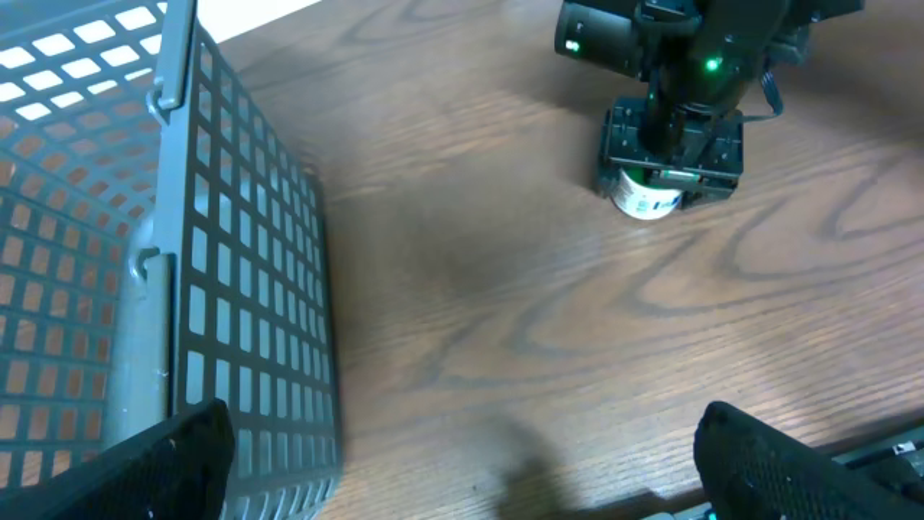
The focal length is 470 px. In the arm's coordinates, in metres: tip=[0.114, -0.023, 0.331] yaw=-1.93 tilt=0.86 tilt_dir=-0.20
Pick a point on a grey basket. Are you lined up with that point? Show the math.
Grey basket: pixel (165, 302)
Spot straight below the gripper: (532, 449)
Offset right in the image ≈ -0.142 m
Offset up in the image ≈ 0.053 m
Image right, in the arm's axes = (cos(yaw), sin(yaw)) = (cos(-1.93), sin(-1.93)) = (-0.352, -0.936)
Image up, in the arm's axes = (-sin(yaw), cos(yaw)) = (0.936, -0.352)
Move = offset right × image right + offset up × image up = -0.142 × (-0.352, -0.936) + 0.053 × (0.936, -0.352) = (0.100, 0.114) m
Goal = tip + move = (0.114, -0.023) + (0.100, 0.114) = (0.214, 0.091) m
Distance to move = √(0.100² + 0.114²) = 0.152 m
Lined up (within 0.02 m)? 0.152 ≥ 0.02, so no
